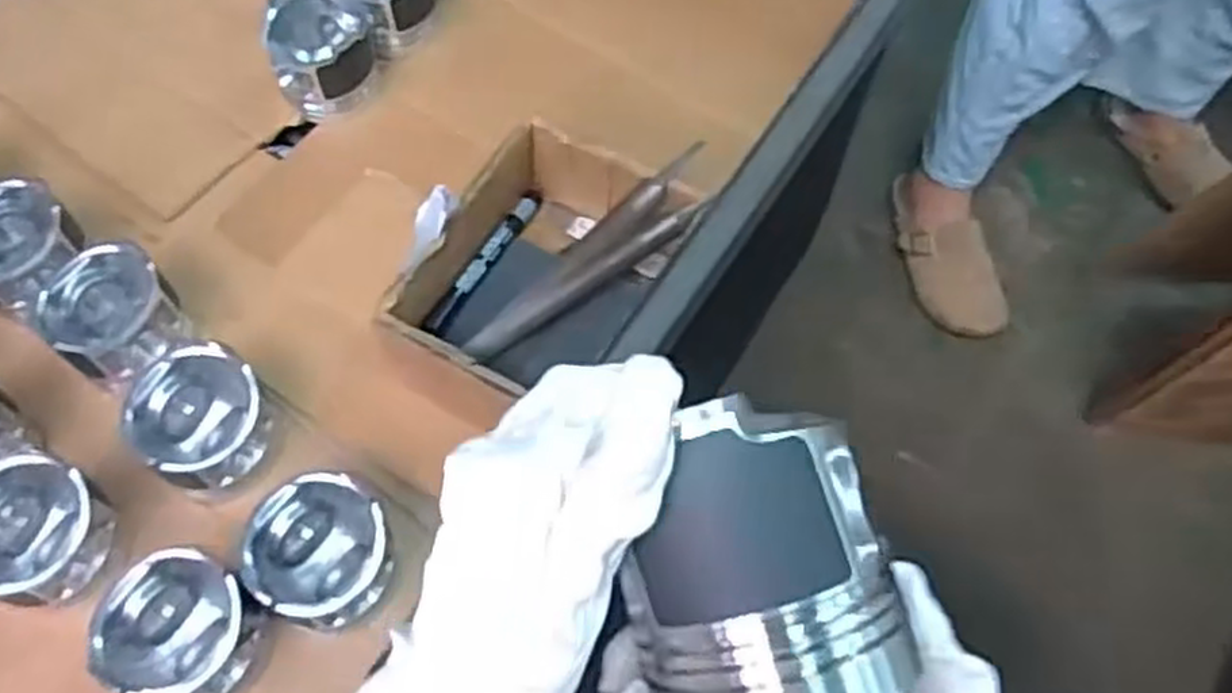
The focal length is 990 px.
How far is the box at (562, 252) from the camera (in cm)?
69.3
